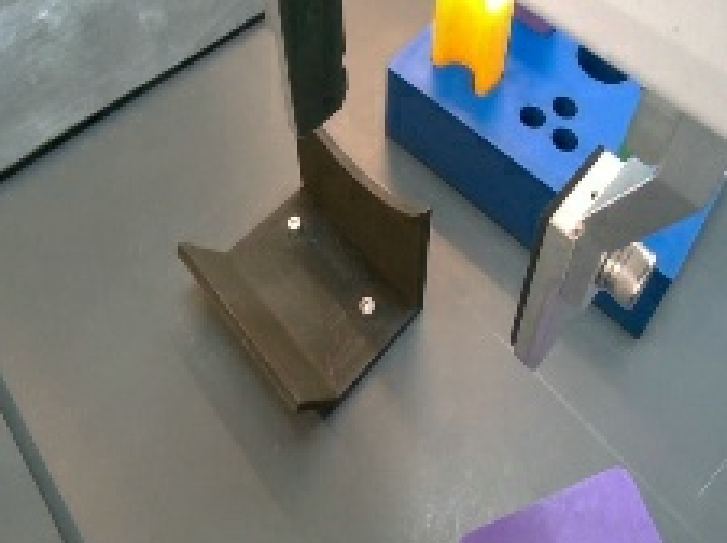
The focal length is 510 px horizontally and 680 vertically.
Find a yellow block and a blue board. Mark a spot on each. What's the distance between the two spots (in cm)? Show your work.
Yellow block: pixel (473, 17), depth ≈ 35.8 cm
Blue board: pixel (512, 150), depth ≈ 34.0 cm
Difference in the image plane ≈ 7.9 cm
Depth difference = 35.8 − 34.0 = 1.8 cm
Distance = √(difference in the image plane² + depth difference²) = √(7.9² + 1.8²) = 8.1 cm
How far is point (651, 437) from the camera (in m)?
0.30
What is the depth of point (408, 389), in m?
0.32
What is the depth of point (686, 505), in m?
0.29
